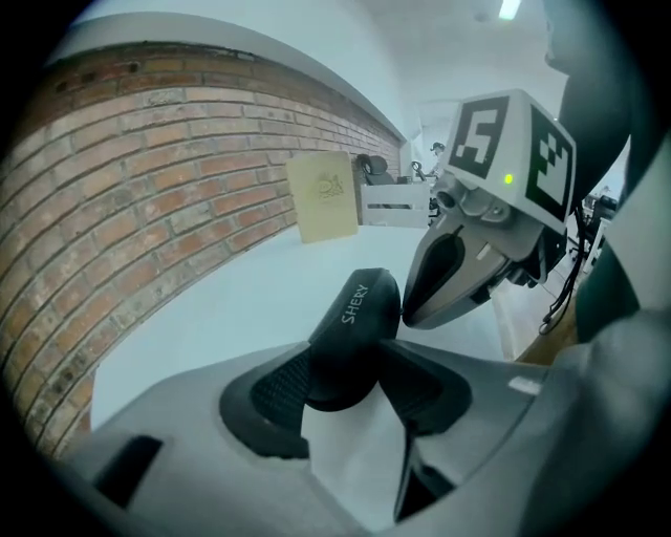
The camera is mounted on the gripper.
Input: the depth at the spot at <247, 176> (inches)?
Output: Around 16.6 inches.
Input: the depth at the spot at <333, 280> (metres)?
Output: It's roughly 0.277 metres from the lens.
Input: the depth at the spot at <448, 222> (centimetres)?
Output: I'd say 13.1 centimetres.
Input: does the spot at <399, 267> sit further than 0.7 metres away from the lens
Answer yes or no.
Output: no
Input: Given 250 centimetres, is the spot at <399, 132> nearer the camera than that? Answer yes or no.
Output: yes
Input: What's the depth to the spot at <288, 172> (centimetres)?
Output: Looks like 34.1 centimetres.
